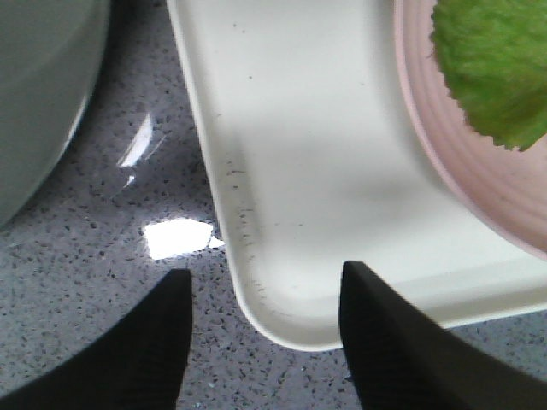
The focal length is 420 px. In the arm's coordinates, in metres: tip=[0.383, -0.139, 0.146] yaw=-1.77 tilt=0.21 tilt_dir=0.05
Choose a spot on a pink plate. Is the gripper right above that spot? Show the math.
Pink plate: at (500, 183)
Going straight down, the gripper lands at: (268, 229)
Gap right in the image ≈ 0.098 m
Gap up in the image ≈ 0.022 m
Image right, in the arm's axes = (cos(yaw), sin(yaw)) = (cos(-1.77), sin(-1.77)) = (-0.198, -0.980)
Image up, in the arm's axes = (-sin(yaw), cos(yaw)) = (0.980, -0.198)
Move = gap right × image right + gap up × image up = 0.098 × (-0.198, -0.980) + 0.022 × (0.980, -0.198) = (0.002, -0.100) m
Goal = tip + move = (0.383, -0.139) + (0.002, -0.100) = (0.385, -0.239) m
Length of the move = √(0.002² + (-0.100)²) = 0.100 m
Lined up (within 0.02 m)? 0.100 ≥ 0.02, so no
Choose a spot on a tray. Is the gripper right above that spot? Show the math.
Tray: at (323, 179)
Going straight down, the gripper lands at: (268, 229)
Gap right in the image ≈ 0.023 m
Gap up in the image ≈ 0.022 m
Image right, in the arm's axes = (cos(yaw), sin(yaw)) = (cos(-1.77), sin(-1.77)) = (-0.198, -0.980)
Image up, in the arm's axes = (-sin(yaw), cos(yaw)) = (0.980, -0.198)
Move = gap right × image right + gap up × image up = 0.023 × (-0.198, -0.980) + 0.022 × (0.980, -0.198) = (0.017, -0.027) m
Goal = tip + move = (0.383, -0.139) + (0.017, -0.027) = (0.400, -0.166) m
Length of the move = √(0.017² + (-0.027)²) = 0.032 m
Lined up (within 0.02 m)? 0.032 ≥ 0.02, so no
